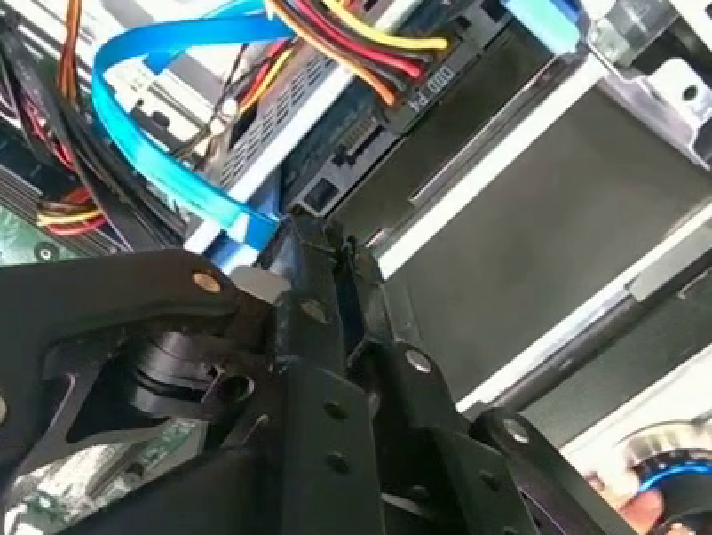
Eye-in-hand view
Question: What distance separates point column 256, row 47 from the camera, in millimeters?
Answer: 258 mm.

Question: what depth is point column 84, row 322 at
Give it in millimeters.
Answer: 85 mm.

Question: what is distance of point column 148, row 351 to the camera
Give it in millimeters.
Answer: 101 mm.

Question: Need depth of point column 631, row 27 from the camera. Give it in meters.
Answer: 0.160 m.

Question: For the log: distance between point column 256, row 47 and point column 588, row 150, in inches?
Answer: 4.8 in.

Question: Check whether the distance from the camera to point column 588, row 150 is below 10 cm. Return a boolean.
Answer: False

